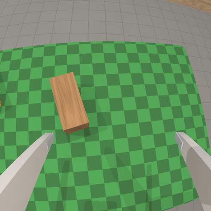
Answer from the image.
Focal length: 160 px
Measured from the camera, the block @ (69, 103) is 7.3 inches away.
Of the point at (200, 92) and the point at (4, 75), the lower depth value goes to the point at (4, 75).
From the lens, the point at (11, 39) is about 9.6 inches away.
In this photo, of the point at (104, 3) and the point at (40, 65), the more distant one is the point at (104, 3).
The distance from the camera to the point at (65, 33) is 10.2 inches.
